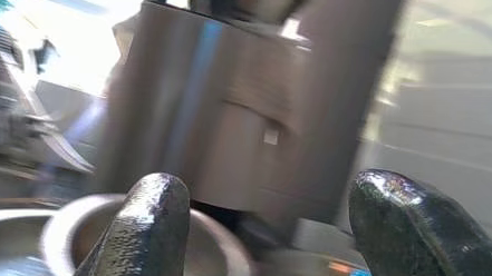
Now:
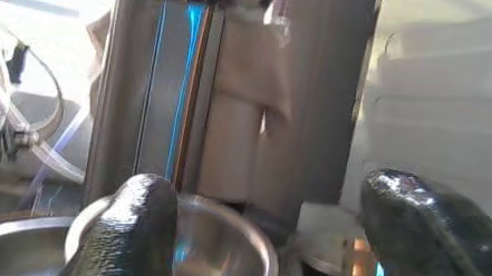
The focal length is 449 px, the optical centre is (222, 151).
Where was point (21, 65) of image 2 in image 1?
[45, 56]
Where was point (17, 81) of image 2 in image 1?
[42, 71]
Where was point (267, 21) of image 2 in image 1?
[286, 37]
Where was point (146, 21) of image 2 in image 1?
[163, 27]
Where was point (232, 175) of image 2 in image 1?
[236, 184]
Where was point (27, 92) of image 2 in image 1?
[51, 83]
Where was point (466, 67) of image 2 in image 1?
[479, 103]
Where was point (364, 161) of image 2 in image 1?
hidden
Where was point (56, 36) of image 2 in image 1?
[82, 31]
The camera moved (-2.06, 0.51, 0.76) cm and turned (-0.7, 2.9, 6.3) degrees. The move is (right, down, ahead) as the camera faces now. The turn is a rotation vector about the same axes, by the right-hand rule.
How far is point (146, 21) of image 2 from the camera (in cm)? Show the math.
Same point in image 1: (163, 27)
Lens distortion: small
Without the rotation = (163, 27) rotated by (0.7, -2.9, -6.3) degrees = (126, 29)
Shift in x = 126 - 146 = -20 px
Pixels from centre = 126 - 222 = -96 px
Depth = (focal length * move right - pixels from centre * move ahead) / shift = (449 * (-2.06) - (-96) * 0.76) / (-20) = (-924.94 - (-72.96)) / (-20) = -851.98 / (-20) = 42.6 cm
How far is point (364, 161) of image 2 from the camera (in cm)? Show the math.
Same point in image 1: hidden, so can't triangulate
Depth: about 61.6 cm
